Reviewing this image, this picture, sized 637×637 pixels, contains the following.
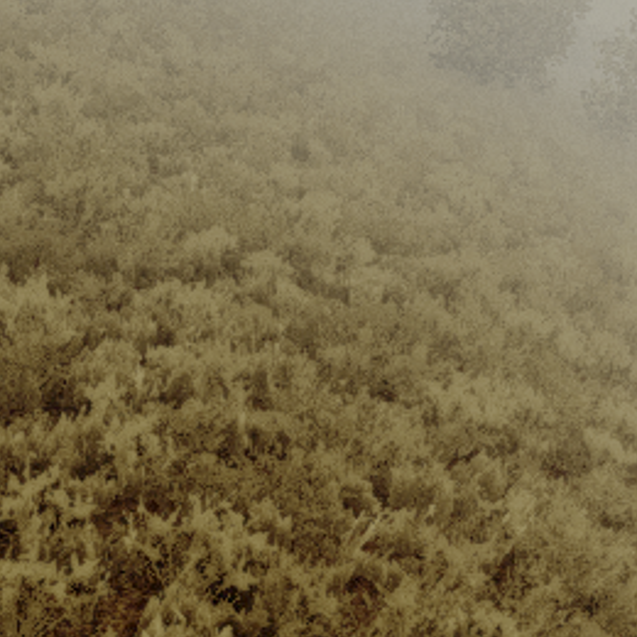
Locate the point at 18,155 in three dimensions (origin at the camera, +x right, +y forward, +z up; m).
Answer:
(-2.74, 8.33, 1.54)

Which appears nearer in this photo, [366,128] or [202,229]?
[202,229]

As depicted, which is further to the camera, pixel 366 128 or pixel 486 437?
pixel 366 128

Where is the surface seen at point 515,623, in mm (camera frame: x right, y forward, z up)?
(1220, 4653, -1885)

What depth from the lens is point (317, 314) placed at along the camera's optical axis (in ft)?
24.9

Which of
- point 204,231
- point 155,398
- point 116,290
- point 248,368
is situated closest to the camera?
point 155,398

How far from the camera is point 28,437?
541cm

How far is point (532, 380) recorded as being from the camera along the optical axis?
25.0 feet

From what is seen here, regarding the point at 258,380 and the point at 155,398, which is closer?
the point at 155,398

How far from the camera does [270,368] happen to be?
6.81 m

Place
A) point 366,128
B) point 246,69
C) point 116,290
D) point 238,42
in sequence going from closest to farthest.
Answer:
point 116,290
point 366,128
point 246,69
point 238,42

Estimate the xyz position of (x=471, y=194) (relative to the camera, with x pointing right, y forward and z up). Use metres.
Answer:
(2.45, 12.17, 1.95)

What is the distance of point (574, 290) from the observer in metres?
10.3

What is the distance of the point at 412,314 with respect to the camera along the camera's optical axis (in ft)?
25.3

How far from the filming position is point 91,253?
770cm

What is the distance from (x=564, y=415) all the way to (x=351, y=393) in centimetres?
198

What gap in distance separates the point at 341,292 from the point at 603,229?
8.38 m

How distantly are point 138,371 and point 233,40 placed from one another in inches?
517

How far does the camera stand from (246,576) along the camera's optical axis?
437 cm

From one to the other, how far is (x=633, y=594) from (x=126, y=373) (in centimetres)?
396

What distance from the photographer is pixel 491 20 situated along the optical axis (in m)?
22.5

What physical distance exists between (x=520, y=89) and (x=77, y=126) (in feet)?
65.9

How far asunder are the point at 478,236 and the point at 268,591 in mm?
7572
